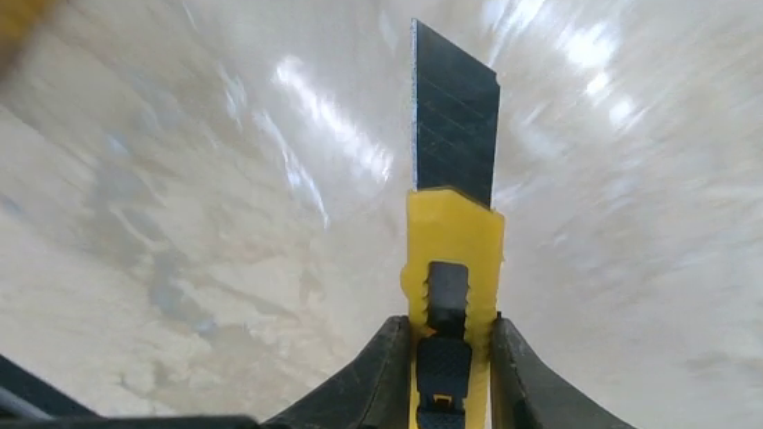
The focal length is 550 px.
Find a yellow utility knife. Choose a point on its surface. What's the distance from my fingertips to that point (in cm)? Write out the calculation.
Where the fingertips would meet: pixel (448, 319), depth: about 14.9 cm
Yellow utility knife: pixel (453, 230), depth: about 11.8 cm
Ahead = object depth - fingertip depth = 11.8 - 14.9 = -3.1 cm
Right of the fingertips: about 0.1 cm
Down from the fingertips: about -2.3 cm
Distance = sqrt(ahead^2 + right^2 + down^2) = sqrt((-3.1)^2 + 0.1^2 + (-2.3)^2) = 3.9 cm
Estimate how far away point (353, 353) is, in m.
0.253
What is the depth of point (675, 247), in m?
0.234
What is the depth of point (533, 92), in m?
0.206
